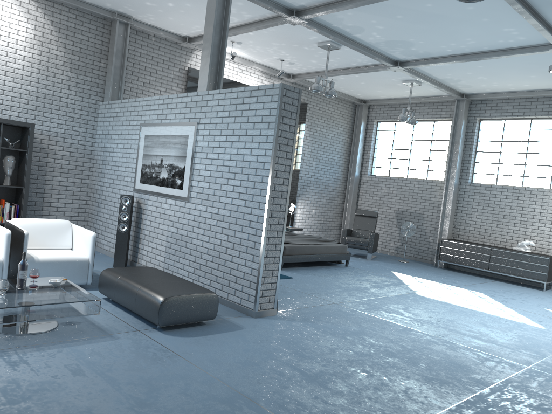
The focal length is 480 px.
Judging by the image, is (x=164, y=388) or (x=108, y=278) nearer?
(x=164, y=388)

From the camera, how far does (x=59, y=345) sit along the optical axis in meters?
3.71

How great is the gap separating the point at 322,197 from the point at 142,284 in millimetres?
8369

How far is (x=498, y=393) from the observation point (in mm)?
3793

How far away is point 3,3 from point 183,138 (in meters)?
3.61

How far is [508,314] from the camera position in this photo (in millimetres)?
6782

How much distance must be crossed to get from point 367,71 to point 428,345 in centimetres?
619

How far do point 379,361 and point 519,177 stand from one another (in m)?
7.82

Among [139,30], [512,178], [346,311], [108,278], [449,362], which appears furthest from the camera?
[512,178]

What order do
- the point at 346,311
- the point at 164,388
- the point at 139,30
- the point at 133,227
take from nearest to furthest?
the point at 164,388
the point at 346,311
the point at 133,227
the point at 139,30

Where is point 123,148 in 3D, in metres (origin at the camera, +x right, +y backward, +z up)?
(-2.38, -7.49, 0.92)

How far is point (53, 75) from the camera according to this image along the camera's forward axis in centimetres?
766

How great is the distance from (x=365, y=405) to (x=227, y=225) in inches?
109

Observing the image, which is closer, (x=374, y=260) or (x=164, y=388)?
(x=164, y=388)

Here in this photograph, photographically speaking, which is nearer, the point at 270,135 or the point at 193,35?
the point at 270,135

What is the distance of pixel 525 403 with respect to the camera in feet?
12.0

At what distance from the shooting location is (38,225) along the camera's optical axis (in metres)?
5.61

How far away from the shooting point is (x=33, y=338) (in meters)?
3.80

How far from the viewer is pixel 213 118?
19.1 ft

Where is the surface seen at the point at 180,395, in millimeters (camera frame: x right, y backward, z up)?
(-623, -3112, -1226)

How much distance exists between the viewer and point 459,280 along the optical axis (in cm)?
940

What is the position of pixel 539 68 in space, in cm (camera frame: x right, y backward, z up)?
(460, -834, 242)

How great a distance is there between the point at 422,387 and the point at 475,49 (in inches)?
237
